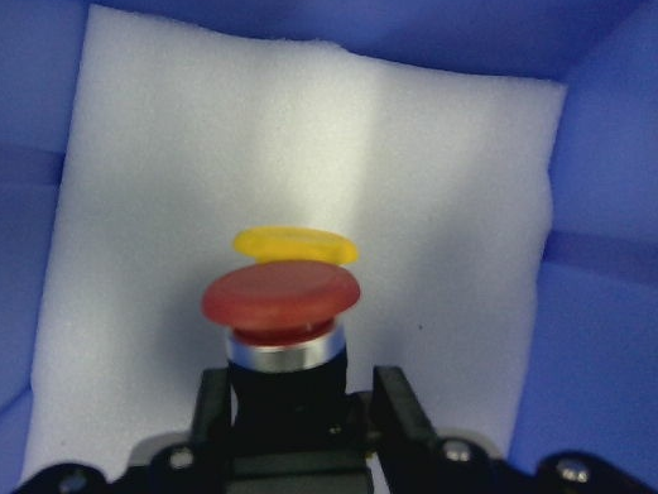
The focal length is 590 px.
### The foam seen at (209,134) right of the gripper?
no

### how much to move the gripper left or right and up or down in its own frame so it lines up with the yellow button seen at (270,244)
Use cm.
Aligning the claw with the yellow button seen at (270,244) in the gripper's own frame takes 0.8 centimetres left and 3.8 centimetres up.

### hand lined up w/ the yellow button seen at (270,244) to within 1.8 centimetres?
no

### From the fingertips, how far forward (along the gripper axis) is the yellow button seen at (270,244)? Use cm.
2.9 centimetres in the pointing direction.

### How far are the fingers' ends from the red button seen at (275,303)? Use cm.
About 3.0 centimetres from the red button seen at (275,303).

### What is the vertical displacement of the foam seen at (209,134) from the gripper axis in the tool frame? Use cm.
The foam seen at (209,134) is 7.2 centimetres up.

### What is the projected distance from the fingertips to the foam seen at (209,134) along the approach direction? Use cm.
The foam seen at (209,134): 5.4 centimetres.

